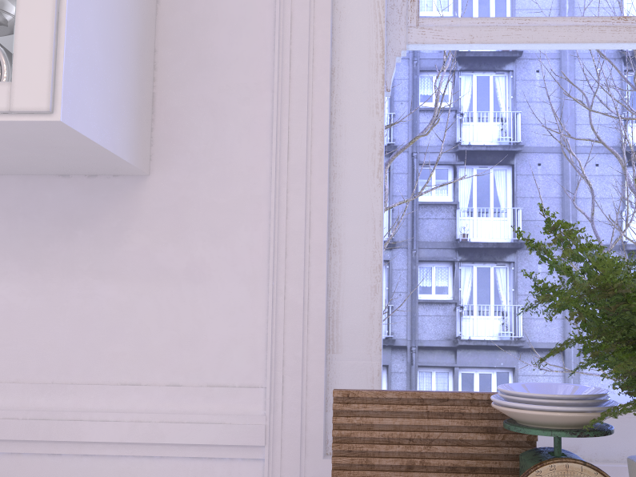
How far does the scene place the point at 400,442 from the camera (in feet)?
3.34

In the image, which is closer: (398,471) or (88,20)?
(398,471)

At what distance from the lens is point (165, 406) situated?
53.5 inches

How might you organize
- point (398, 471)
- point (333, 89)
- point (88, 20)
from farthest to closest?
point (333, 89)
point (88, 20)
point (398, 471)

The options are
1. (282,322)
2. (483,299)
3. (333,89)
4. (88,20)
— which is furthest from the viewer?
(483,299)

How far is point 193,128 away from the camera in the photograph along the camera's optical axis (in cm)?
142

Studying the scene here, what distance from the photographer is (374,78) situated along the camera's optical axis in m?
1.44

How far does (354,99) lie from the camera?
144cm

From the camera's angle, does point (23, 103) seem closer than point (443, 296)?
Yes

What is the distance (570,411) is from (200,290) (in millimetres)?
768

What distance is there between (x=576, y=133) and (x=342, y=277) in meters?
3.76

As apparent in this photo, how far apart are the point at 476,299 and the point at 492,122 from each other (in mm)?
1192

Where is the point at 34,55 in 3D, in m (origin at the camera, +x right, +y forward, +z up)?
(-0.41, 1.04, 0.26)

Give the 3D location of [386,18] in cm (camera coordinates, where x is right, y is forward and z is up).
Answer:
(15, 155, 48)

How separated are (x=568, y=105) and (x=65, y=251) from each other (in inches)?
159

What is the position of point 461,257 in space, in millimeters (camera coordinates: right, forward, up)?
(947, 4649, -124)

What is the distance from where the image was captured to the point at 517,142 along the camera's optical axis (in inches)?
185

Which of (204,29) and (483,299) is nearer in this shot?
(204,29)

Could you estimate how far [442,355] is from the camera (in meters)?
4.59

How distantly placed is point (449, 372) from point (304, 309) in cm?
341

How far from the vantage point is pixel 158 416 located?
1345 mm

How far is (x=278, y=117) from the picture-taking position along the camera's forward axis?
140 centimetres

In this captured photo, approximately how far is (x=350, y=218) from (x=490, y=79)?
368 centimetres
